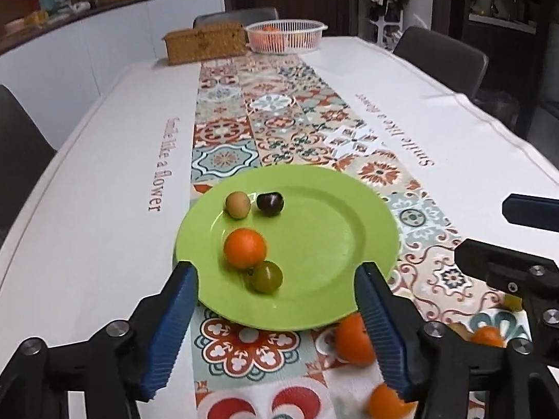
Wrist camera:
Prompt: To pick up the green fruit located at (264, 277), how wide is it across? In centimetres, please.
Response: ~2.7 cm.

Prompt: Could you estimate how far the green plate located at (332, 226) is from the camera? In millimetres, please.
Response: ~329 mm.

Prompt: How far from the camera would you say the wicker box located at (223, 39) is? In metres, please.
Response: ~0.902 m.

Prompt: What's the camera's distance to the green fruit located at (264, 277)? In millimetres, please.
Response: ~258 mm.

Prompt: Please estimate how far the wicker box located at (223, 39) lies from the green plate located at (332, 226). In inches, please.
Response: ~31.1 in.

